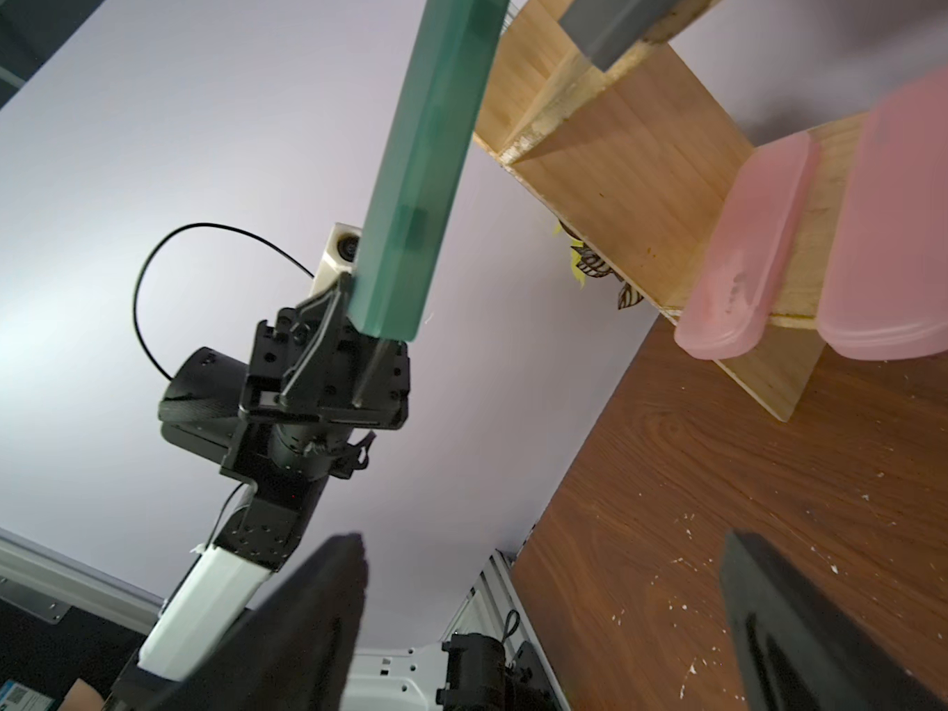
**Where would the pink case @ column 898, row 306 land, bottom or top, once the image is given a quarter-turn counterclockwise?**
top

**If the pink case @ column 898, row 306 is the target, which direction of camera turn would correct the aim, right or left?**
right

